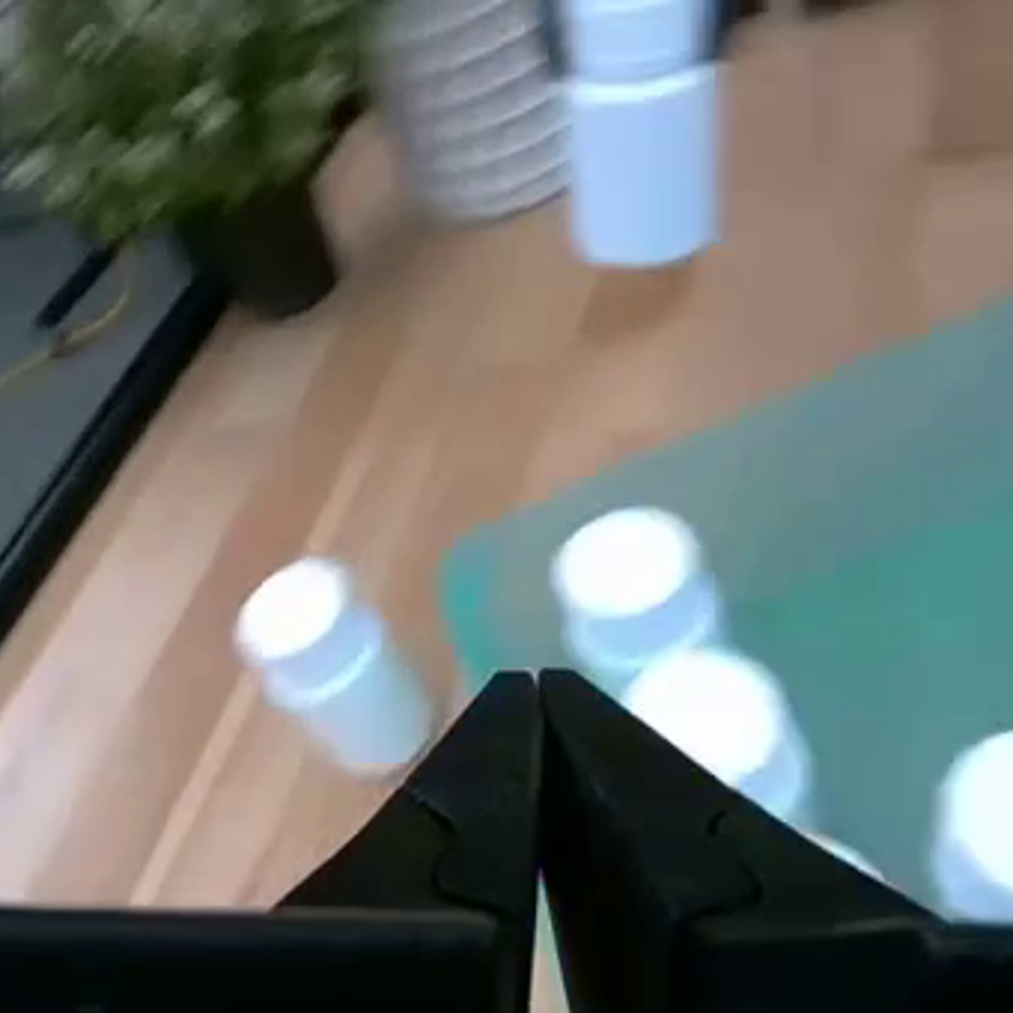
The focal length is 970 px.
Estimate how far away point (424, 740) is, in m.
0.321
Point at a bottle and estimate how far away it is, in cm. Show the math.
Pixel: (308, 630)
Endpoints: (278, 708), (386, 639)
Apparent span = √((386 − 278)² + (708 − 639)²) = 128 px
Actual span ≈ 3.8 cm
Distance from the camera = focal length × actual span / apparent span = 970 × 3.8 / 128 = 28.8 cm
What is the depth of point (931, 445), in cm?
28.7
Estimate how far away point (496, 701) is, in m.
0.095
